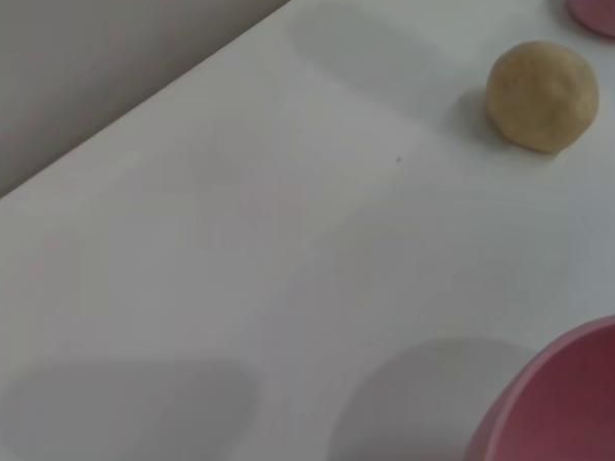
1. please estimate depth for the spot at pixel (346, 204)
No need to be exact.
14 in.
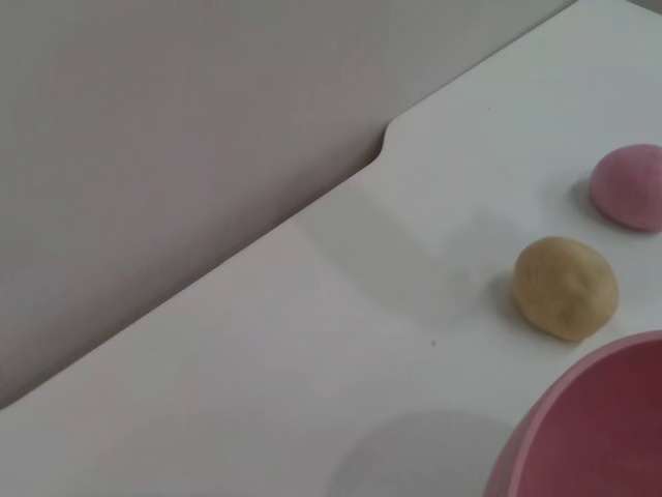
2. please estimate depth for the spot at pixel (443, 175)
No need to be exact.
20 in.
